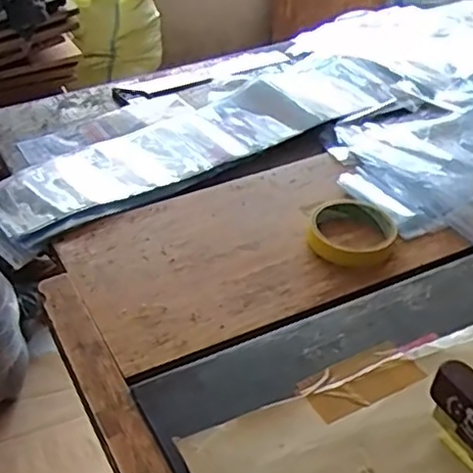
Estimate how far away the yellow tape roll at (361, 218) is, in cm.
67.9
